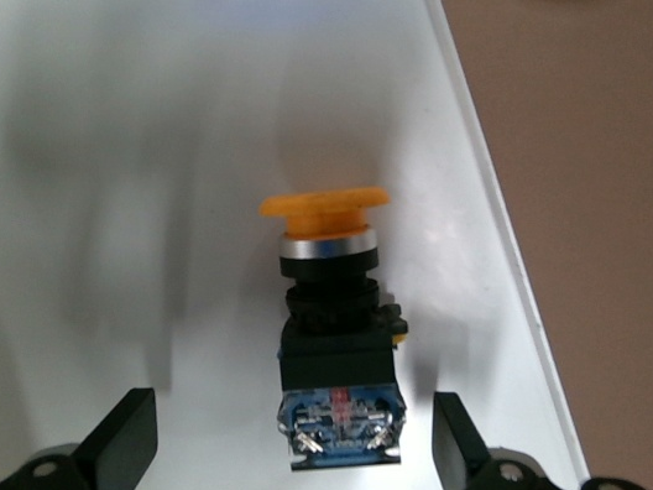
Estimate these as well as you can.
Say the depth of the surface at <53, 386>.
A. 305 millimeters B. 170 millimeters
B
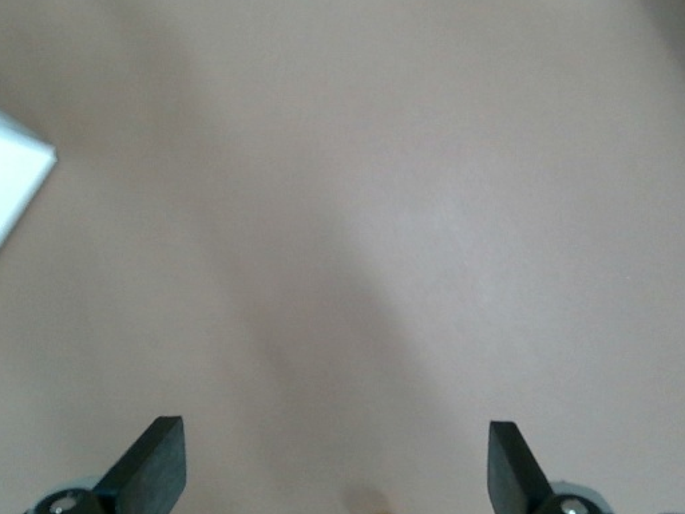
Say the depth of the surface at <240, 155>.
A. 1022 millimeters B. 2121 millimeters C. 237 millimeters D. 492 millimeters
D
